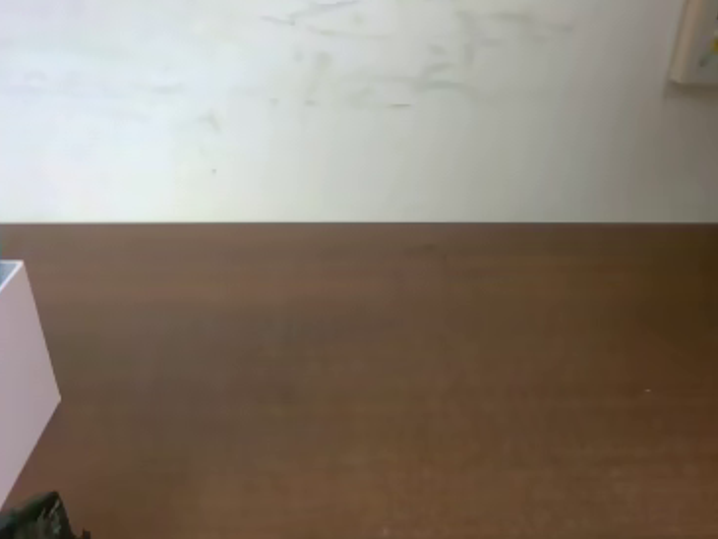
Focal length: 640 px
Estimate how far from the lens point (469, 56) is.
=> roughly 569mm
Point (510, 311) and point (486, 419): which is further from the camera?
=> point (510, 311)
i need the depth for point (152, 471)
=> roughly 332mm
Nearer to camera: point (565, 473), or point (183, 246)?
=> point (565, 473)
